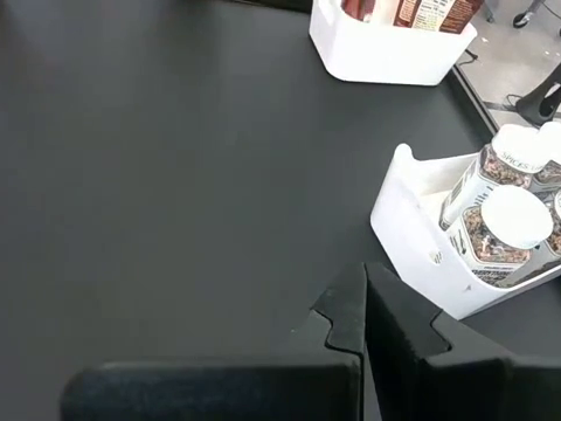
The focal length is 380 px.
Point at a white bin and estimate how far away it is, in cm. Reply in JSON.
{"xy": [371, 53], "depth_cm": 46.2}
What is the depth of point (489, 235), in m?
0.254
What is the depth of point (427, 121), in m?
0.489
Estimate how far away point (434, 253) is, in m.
0.278
